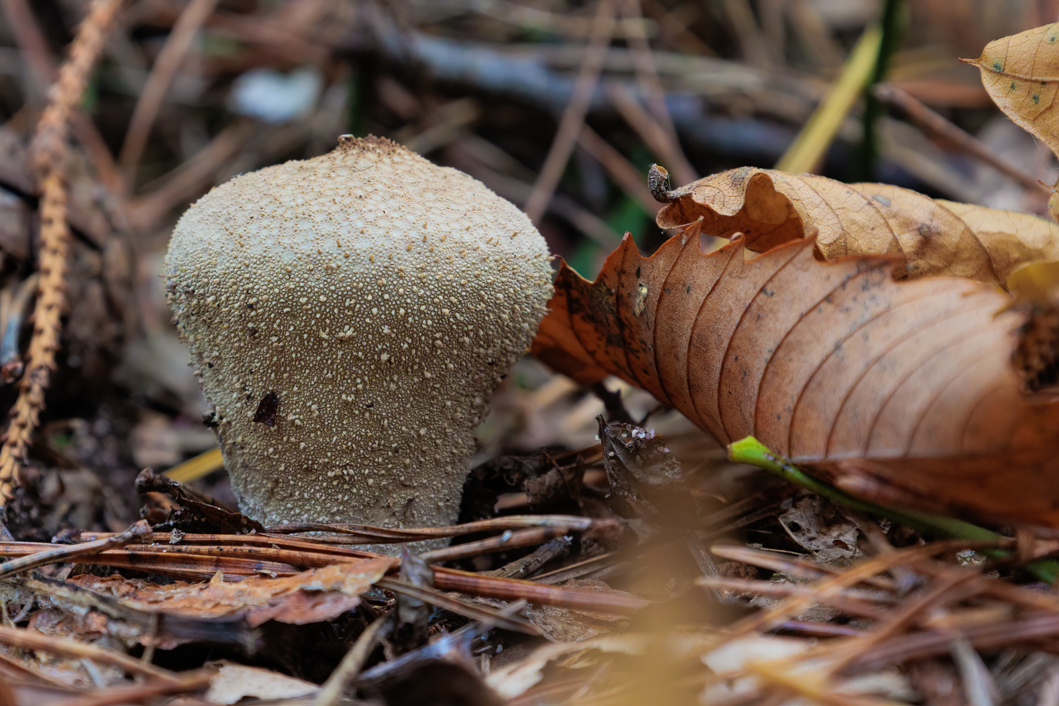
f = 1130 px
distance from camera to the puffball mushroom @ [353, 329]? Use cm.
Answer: 12.9 centimeters
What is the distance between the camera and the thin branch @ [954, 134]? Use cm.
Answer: 18.0 centimeters
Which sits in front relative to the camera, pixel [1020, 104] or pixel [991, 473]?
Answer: Pixel [991, 473]
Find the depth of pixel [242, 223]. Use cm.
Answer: 13.0 centimeters
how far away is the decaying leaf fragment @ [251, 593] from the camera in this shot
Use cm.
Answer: 11.8 centimeters
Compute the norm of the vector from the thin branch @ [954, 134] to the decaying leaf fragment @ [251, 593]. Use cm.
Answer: 12.9 centimeters
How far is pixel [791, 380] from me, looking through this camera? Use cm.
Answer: 11.9 centimeters
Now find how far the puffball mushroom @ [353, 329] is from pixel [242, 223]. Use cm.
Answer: 1.8 centimeters
